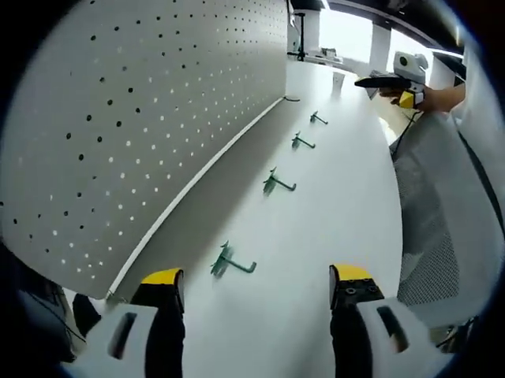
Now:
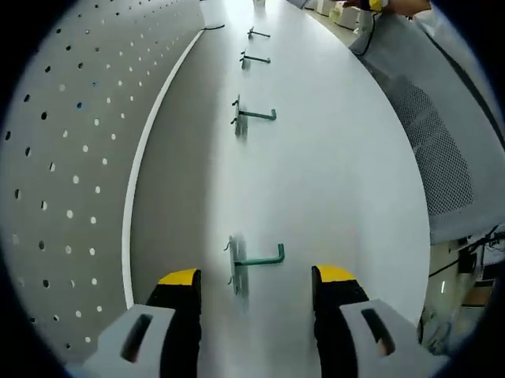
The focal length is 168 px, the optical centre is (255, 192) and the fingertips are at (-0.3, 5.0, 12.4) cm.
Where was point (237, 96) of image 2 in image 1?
[274, 167]
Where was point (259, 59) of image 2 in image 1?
[307, 143]
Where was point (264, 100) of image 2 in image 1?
[295, 176]
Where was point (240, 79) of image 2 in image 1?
[285, 155]
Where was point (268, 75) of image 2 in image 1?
[308, 158]
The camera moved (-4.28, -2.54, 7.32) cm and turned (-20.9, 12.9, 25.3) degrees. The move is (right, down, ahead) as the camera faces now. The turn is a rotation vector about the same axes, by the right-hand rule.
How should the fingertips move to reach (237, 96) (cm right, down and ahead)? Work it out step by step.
In image 1: (274, 167)
Lens distortion: too large to triangulate
Depth ≈ 17.4 cm
Right of the camera ≈ -2.1 cm
Down from the camera ≈ -11.4 cm
Offset = (right, down, depth) − fingertips = (-2.1, -11.4, 17.4) − (-0.3, 5.0, 12.4) = (-1.8, -16.4, 5.0) cm
Between the fingers? no
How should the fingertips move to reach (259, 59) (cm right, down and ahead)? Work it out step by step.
In image 1: (307, 143)
Lens distortion: large, but it mostly cancels out here
Without the rotation = (307, 143) rotated by (20.9, -12.9, -25.3) degrees = (230, 56)
Parallax in x = 230 − 259 = -29 px
Pixels from centre = 230 − 255 = -25 px
Depth = (focal length × move right − pixels from centre × move ahead) ÷ parallax = (168 × (-4.28) − (-25) × 7.32) ÷ (-29) = (-719.04 − (-183)) ÷ (-29) = -536.04 ÷ (-29) = 18.5 cm
Right of the camera ≈ 0.7 cm
Down from the camera ≈ -19.2 cm
Offset = (right, down, depth) − fingertips = (0.7, -19.2, 18.5) − (-0.3, 5.0, 12.4) = (1.0, -24.2, 6.1) cm
Between the fingers? no
